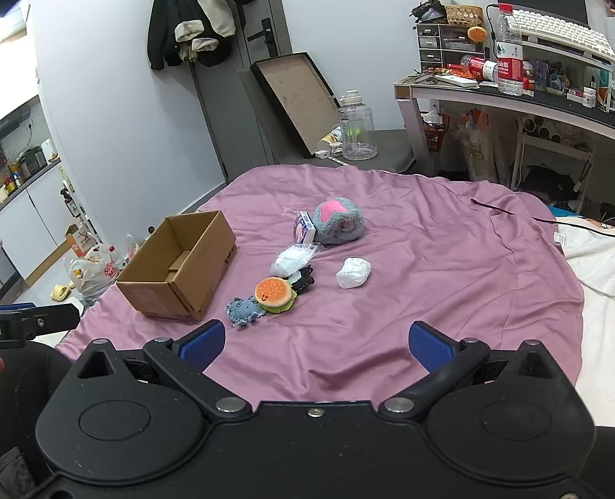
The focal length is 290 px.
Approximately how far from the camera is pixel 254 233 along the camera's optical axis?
600 millimetres

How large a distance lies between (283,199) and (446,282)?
436 millimetres

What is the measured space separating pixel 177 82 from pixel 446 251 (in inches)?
68.31

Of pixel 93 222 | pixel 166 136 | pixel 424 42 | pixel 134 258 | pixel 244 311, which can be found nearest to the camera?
pixel 244 311

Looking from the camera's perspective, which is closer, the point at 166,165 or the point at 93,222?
the point at 93,222

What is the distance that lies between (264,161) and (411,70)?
39.20 inches

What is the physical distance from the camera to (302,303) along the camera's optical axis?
0.41 metres

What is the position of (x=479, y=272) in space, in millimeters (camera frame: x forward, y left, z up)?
(386, -250, -30)

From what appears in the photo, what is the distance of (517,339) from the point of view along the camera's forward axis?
28.4 cm

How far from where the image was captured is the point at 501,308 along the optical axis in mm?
319

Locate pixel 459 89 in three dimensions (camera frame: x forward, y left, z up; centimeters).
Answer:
(49.3, -31.3, 35.6)

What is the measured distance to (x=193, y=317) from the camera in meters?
0.43

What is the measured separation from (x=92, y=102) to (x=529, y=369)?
1730 mm

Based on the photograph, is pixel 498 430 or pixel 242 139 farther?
pixel 242 139

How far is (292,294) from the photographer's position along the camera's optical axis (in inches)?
16.02

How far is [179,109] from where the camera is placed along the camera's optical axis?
57.03 inches

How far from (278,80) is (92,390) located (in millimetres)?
1114

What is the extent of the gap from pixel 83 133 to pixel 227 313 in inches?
55.47

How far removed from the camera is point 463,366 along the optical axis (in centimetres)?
7.0

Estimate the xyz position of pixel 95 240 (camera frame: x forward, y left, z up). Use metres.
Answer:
(1.474, 1.443, 0.083)

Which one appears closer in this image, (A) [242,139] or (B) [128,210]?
(B) [128,210]

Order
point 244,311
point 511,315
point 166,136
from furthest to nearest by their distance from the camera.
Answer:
point 166,136 → point 244,311 → point 511,315

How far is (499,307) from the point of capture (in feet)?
1.05
